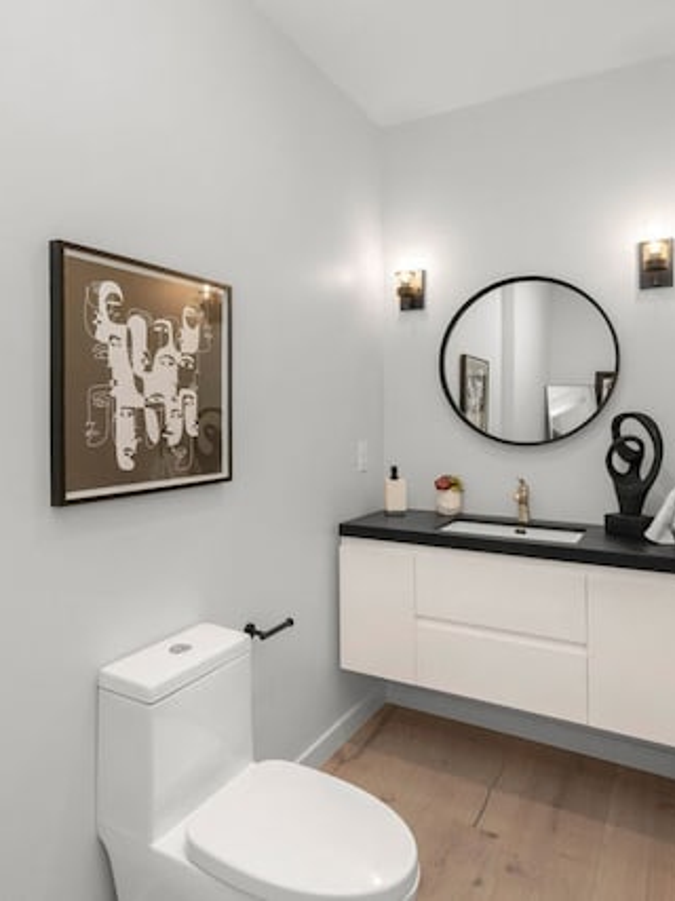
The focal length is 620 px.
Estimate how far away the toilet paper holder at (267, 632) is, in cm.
200.2
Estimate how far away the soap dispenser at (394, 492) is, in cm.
272.7
